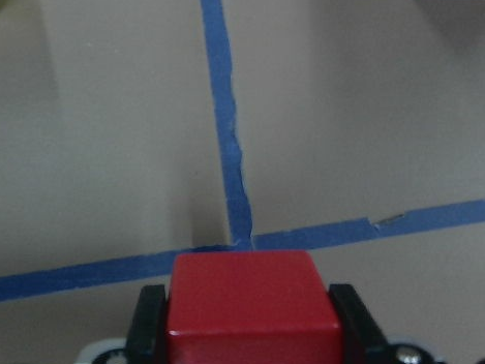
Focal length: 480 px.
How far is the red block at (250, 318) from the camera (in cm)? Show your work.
Real span ≈ 4.7 cm
Endpoints: (169, 318), (336, 318)
Span in the image = 336 − 169 = 167 px
Distance from the camera = focal length × real span ÷ span in the image = 480 × 4.7 ÷ 167 = 13.5 cm
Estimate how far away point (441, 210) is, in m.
0.207
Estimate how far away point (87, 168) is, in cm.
19.7
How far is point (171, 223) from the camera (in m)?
0.199
